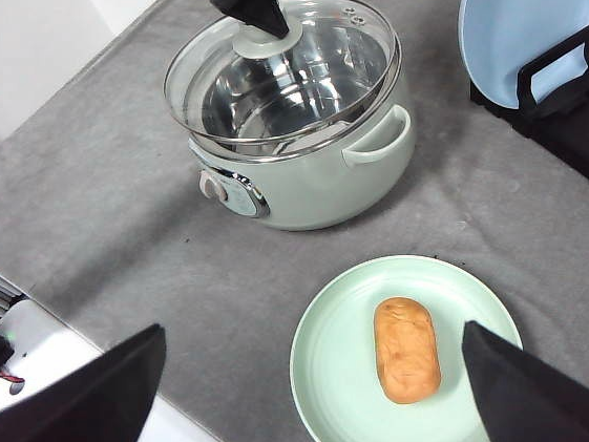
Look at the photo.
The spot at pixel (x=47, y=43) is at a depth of 147.1 cm.
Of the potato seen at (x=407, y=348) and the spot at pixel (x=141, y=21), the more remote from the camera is the spot at pixel (x=141, y=21).
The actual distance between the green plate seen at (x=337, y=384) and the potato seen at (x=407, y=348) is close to 8.1 cm.
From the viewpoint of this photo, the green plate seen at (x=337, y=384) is 42.9 cm away.
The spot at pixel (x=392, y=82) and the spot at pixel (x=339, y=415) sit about 30.5 cm from each other.
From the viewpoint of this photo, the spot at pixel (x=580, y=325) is 40.0 cm away.
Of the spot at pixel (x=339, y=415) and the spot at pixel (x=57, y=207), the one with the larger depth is the spot at pixel (x=57, y=207).
